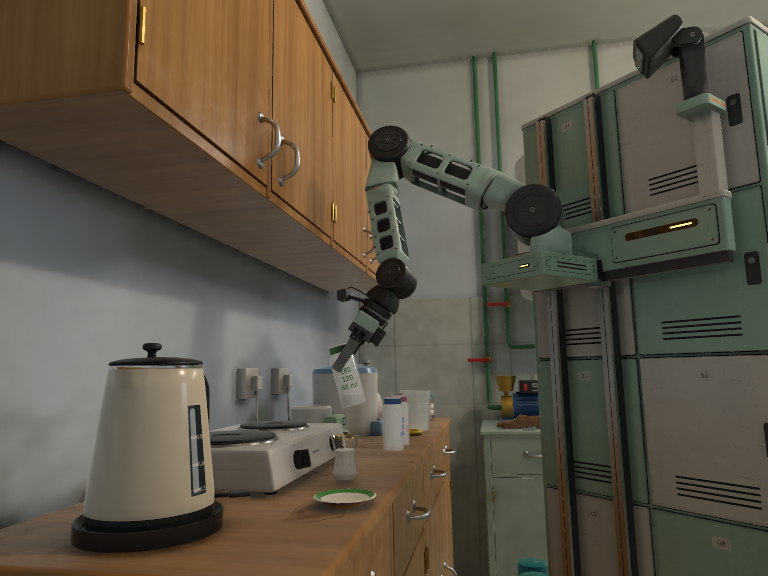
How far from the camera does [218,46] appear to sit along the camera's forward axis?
91.5cm

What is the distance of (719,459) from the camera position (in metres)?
1.026

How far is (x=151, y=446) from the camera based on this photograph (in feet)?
2.211

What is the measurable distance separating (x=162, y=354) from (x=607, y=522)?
102.6 cm

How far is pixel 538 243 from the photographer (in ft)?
3.774

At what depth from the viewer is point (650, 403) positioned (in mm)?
1141

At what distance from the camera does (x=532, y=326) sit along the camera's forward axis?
9.379 ft

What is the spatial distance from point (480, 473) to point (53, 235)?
238.0cm

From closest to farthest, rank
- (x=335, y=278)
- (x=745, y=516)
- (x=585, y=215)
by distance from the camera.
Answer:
(x=745, y=516) < (x=585, y=215) < (x=335, y=278)

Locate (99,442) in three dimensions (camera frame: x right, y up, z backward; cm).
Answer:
(-35.0, -19.0, -68.8)

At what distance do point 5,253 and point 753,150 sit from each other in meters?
1.259

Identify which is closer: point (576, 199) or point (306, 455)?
point (306, 455)

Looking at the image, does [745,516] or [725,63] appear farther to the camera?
[725,63]

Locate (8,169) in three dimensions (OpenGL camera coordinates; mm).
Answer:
(-563, 178, -837)

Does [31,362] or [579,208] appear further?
[579,208]

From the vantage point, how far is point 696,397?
106.7 centimetres

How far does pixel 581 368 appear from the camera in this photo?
4.206ft

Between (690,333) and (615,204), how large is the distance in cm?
32.4

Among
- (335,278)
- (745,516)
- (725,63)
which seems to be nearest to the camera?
(745,516)

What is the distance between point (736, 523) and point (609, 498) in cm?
25.5

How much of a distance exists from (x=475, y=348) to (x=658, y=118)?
1857mm

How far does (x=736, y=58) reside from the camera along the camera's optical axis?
1.047 meters

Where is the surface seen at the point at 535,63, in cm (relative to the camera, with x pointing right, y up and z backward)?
(82.9, 122.8, -305.6)
